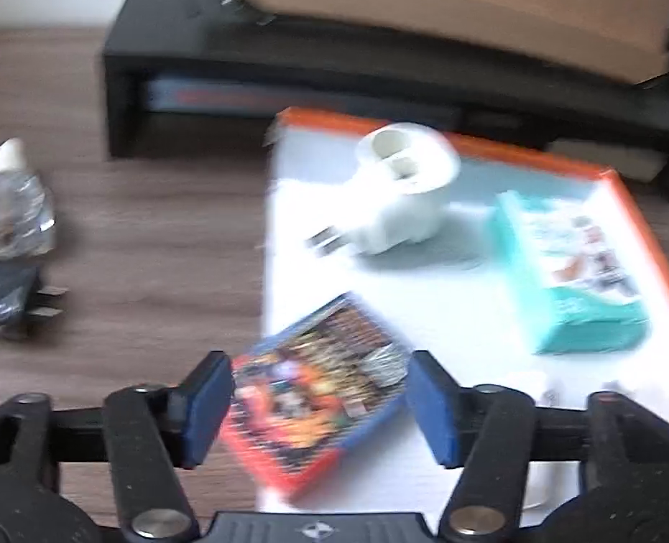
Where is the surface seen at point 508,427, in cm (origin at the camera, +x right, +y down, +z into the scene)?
(3.0, 2.7, 8.7)

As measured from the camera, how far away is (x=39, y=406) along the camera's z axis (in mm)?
87

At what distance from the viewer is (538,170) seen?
0.328 metres

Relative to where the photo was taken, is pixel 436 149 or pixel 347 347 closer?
pixel 347 347

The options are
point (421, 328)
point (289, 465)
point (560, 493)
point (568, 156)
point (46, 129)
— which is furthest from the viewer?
point (568, 156)

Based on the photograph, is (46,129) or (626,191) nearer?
(46,129)

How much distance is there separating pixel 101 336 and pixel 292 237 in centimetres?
11.7

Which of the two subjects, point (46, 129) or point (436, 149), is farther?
point (46, 129)

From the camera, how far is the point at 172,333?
240 mm

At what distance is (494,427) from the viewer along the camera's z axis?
8.8 cm

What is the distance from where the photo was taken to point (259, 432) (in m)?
0.200

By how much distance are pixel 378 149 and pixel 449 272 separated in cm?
8.1

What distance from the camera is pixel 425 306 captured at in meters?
0.280

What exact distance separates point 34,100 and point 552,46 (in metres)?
0.390

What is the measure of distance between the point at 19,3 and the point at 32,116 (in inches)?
7.17

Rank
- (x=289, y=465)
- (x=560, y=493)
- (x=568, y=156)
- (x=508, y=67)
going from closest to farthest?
(x=289, y=465), (x=560, y=493), (x=508, y=67), (x=568, y=156)

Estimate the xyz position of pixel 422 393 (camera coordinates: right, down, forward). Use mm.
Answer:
(22, 31, 131)

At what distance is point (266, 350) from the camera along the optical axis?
22.3 cm

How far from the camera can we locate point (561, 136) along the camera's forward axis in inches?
15.21

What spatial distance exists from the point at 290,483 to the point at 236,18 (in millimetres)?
275

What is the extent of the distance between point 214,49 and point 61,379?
0.633 feet

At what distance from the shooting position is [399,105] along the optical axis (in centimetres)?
37.9

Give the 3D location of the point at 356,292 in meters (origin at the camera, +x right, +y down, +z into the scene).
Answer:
(0.011, 0.011, 0.277)
